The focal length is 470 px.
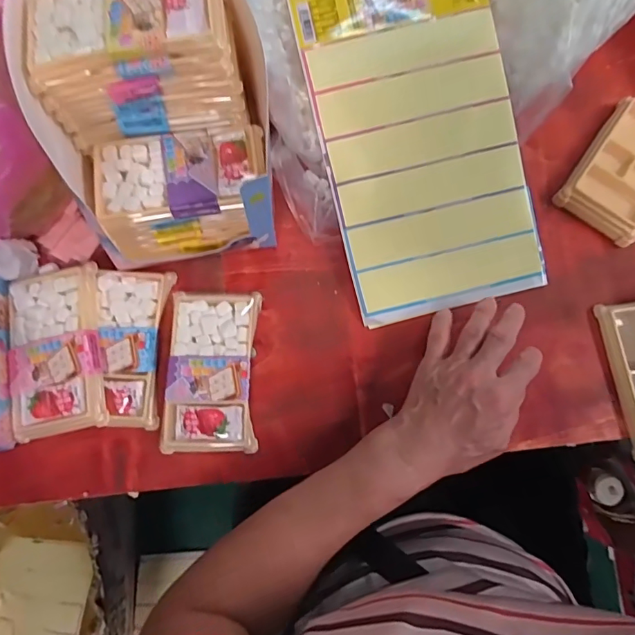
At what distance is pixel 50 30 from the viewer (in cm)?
32.7

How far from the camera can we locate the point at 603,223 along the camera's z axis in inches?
17.14

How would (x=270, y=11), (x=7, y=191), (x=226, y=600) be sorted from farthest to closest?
(x=270, y=11) > (x=7, y=191) > (x=226, y=600)

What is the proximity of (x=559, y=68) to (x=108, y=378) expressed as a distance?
464 mm

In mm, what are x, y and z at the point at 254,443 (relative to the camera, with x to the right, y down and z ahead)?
(-53, 107, 398)

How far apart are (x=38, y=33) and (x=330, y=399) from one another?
346 mm

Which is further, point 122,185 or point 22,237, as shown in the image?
point 22,237

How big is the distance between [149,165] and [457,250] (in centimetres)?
29.1

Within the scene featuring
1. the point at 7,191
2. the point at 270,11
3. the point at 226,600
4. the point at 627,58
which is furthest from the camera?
the point at 627,58

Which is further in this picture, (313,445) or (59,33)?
(313,445)

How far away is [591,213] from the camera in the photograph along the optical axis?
17.11 inches

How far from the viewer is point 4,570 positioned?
0.791 meters

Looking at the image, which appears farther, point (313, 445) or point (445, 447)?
point (313, 445)

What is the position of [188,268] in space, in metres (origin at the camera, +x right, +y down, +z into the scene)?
(-0.119, -0.046, 0.437)

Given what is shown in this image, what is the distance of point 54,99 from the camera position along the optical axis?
344mm

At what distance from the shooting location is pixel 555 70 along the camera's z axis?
15.52 inches

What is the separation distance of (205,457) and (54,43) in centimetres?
32.3

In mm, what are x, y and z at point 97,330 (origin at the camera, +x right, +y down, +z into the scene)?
(-184, 11, 398)

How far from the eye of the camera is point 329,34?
16.21 inches

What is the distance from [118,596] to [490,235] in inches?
33.90

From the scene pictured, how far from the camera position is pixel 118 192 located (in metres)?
0.372

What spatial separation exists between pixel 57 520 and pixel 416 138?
823mm

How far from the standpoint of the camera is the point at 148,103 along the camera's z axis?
0.366 metres
